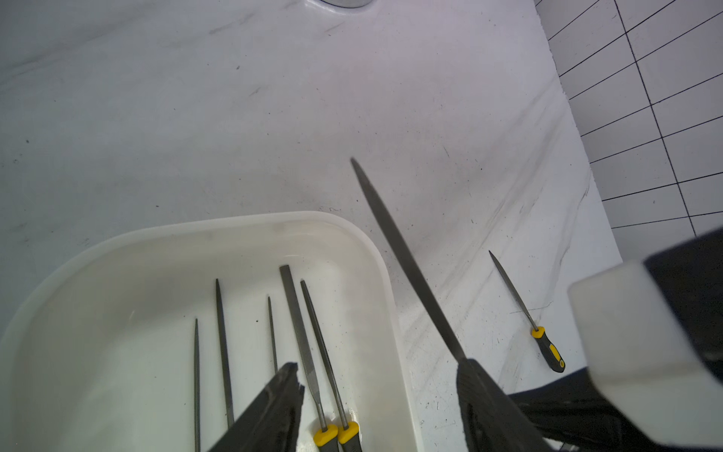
Answer this for the image: the spot at pixel (288,197) closer to the camera than the spot at pixel (415,204)? Answer yes or no. Answer: yes
Give me the depth of the spot at pixel (103,206). [m] Answer: About 0.158 m from the camera.
Straight-line distance, the spot at pixel (415,204) to the spot at pixel (81,330) in m? Answer: The distance is about 0.266 m.
Kindly provide the distance between the spot at pixel (273,369) and the spot at pixel (103,206). [m] Answer: About 0.148 m, straight-line.
Depth of the spot at pixel (188,81) from the viewer in m? Answer: Maybe 0.194 m.
I'm wondering how far the spot at pixel (188,81) is from the spot at pixel (288,197). [m] Answer: Estimated: 0.110 m.
